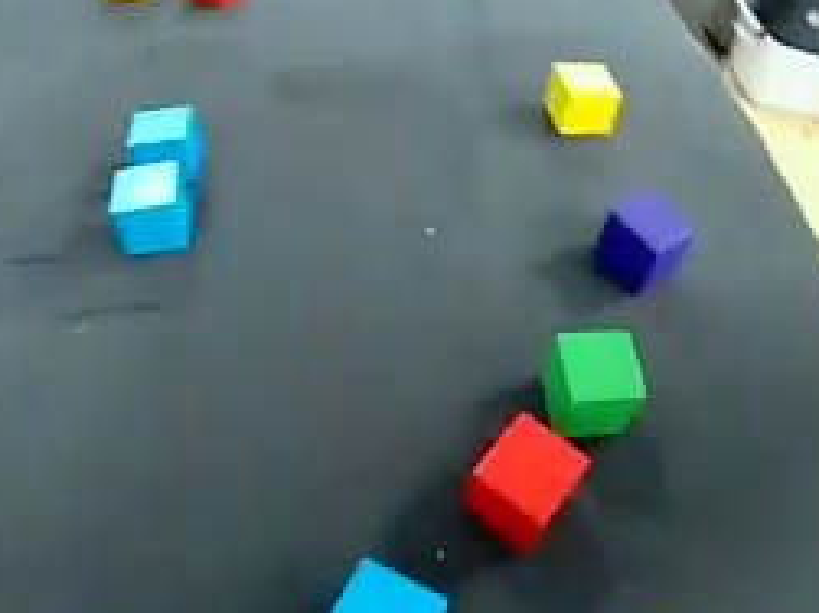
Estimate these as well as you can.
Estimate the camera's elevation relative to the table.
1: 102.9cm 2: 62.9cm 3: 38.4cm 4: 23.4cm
4: 23.4cm

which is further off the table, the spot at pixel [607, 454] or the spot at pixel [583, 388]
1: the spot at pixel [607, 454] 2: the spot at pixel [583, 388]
2: the spot at pixel [583, 388]

